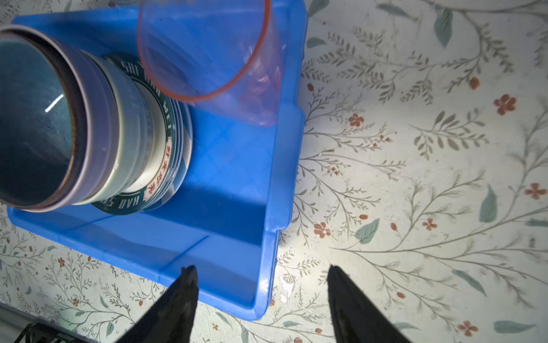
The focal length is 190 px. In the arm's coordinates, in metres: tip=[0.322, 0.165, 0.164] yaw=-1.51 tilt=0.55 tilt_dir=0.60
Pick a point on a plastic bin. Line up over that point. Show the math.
Plastic bin: at (215, 229)
Spot straight below the gripper: (298, 209)
Error right in the image: about -0.114 m
Error up in the image: about -0.031 m
Image right, in the arm's axes = (cos(yaw), sin(yaw)) = (cos(-1.51), sin(-1.51)) = (0.061, -0.998)
Image up, in the arm's axes = (-sin(yaw), cos(yaw)) = (0.998, 0.061)
Move = error right * image right + error up * image up = -0.114 * (0.061, -0.998) + (-0.031) * (0.998, 0.061) = (-0.038, 0.112) m
Target = tip + move = (0.322, 0.165) + (-0.038, 0.112) = (0.284, 0.277) m
Distance to move = sqrt((-0.038)^2 + 0.112^2) = 0.118 m
Lined up to begin with (within 0.02 m)? 0.118 >= 0.02, so no
